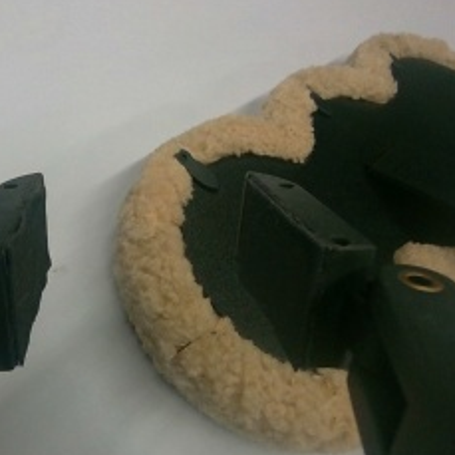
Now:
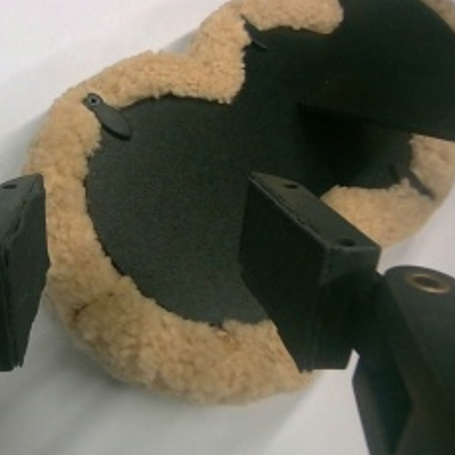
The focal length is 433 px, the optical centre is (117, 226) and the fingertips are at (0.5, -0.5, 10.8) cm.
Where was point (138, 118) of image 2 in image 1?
[223, 173]
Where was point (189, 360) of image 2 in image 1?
[291, 402]
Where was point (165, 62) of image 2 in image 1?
[245, 124]
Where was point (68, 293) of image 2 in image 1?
[173, 330]
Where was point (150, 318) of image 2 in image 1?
[250, 359]
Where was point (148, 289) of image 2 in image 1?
[245, 331]
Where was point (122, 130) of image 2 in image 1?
[211, 183]
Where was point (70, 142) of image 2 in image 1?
[168, 191]
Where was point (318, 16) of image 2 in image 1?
[375, 88]
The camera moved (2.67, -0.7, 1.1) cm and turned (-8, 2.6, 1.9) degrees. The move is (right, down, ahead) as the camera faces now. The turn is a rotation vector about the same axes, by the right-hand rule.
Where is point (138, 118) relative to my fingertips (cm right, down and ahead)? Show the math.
In image 1: (223, 173)
Lens distortion: small
Without the rotation = (223, 173) rotated by (8, -2.6, -1.9) degrees = (202, 108)
Shift in x = 202 - 138 = 64 px
Pixels from centre = 202 - 117 = 85 px
Depth = (focal length * move right - pixels from centre * move ahead) / shift = (433 * 2.67 - 85 * 1.1) / 64 = (1156.11 - 93.5) / 64 = 1062.61 / 64 = 16.6 cm
Right of the camera = (x - centre x) * depth / focal length = (138 - 117) * 16.6 / 433 = 0.8 cm
Down from the camera = (y - centre y) * depth / focal length = (118 - 226) * 16.6 / 433 = -4.1 cm
Offset = (right, down, depth) - fingertips = (0.8, -4.1, 16.6) - (0.5, -0.5, 10.8) = (0.3, -3.6, 5.8) cm
Would the fingertips close on that exact spot? no
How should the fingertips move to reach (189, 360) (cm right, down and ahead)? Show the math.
In image 1: (291, 402)
Lens distortion: small
Without the rotation = (291, 402) rotated by (8, -2.6, -1.9) degrees = (266, 328)
Shift in x = 266 - 189 = 77 px
Pixels from centre = 266 - 117 = 149 px
Depth = (focal length * move right - pixels from centre * move ahead) / shift = (433 * 2.67 - 149 * 1.1) / 77 = (1156.11 - 163.9) / 77 = 992.21 / 77 = 12.9 cm
Right of the camera = (x - centre x) * depth / focal length = (189 - 117) * 12.9 / 433 = 2.1 cm
Down from the camera = (y - centre y) * depth / focal length = (360 - 226) * 12.9 / 433 = 4.0 cm
Offset = (right, down, depth) - fingertips = (2.1, 4.0, 12.9) - (0.5, -0.5, 10.8) = (1.6, 4.5, 2.1) cm
Would the fingertips close on that exact spot? no
